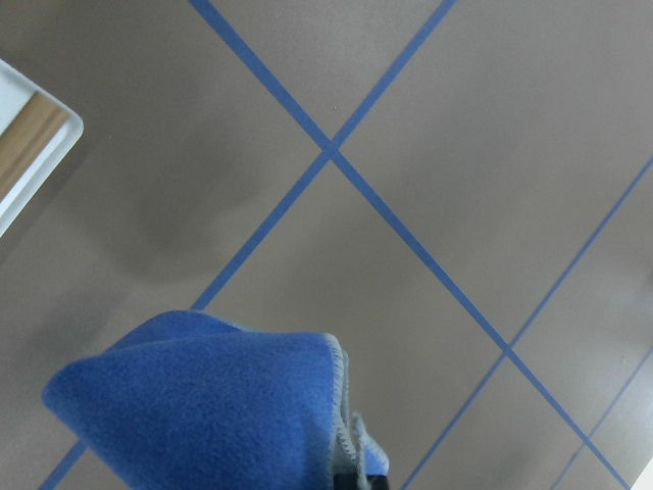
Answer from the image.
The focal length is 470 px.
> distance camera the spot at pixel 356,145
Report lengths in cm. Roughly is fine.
39 cm
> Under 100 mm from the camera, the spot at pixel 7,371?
nope
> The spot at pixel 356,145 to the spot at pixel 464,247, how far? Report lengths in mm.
188 mm
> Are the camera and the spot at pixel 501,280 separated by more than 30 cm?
yep
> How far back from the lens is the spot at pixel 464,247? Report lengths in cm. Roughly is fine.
51 cm
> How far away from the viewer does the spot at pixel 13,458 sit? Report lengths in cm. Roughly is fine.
33 cm
